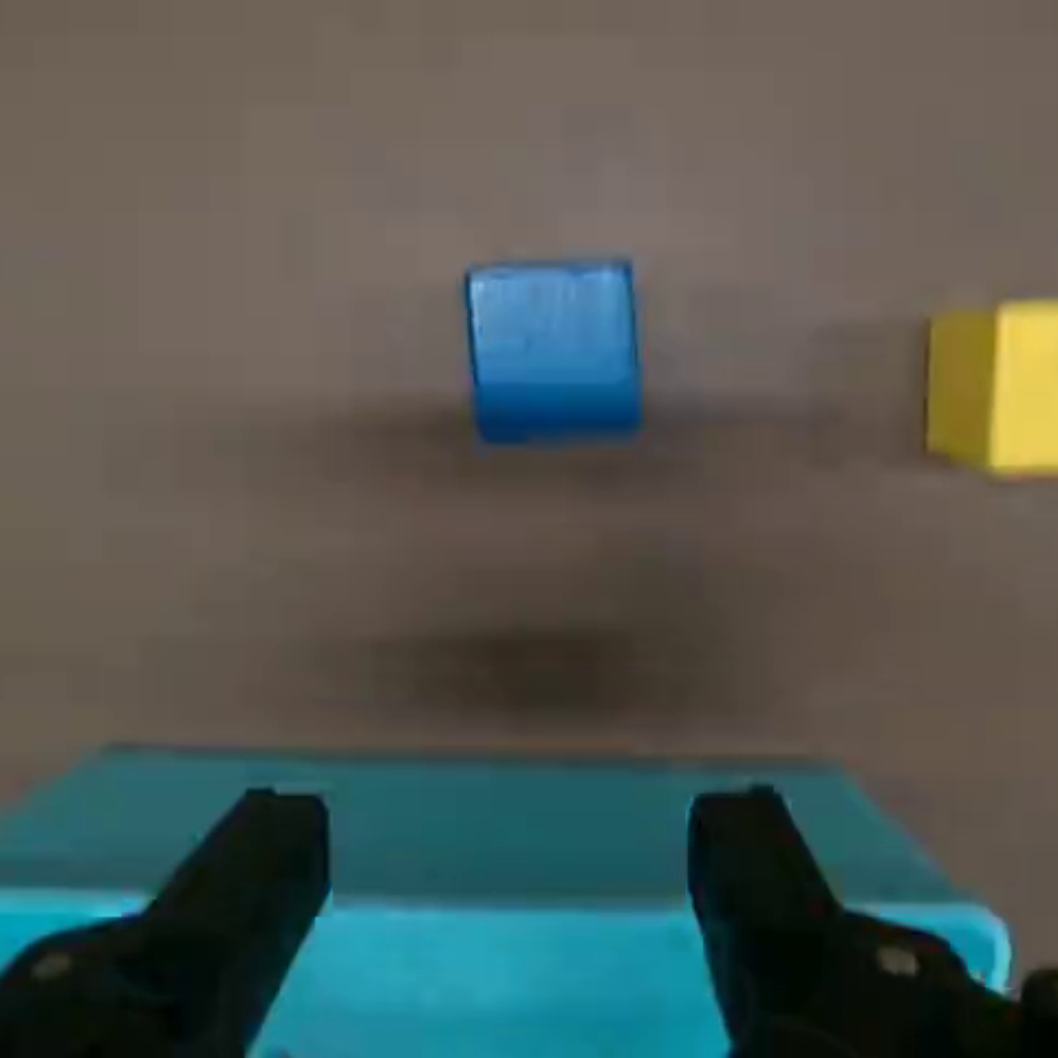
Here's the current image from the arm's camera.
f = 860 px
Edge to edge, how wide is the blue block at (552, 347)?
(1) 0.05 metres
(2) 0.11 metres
1
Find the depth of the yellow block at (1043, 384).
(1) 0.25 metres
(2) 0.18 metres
1
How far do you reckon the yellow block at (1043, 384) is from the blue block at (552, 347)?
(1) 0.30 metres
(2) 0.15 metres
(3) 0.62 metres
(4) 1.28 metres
2
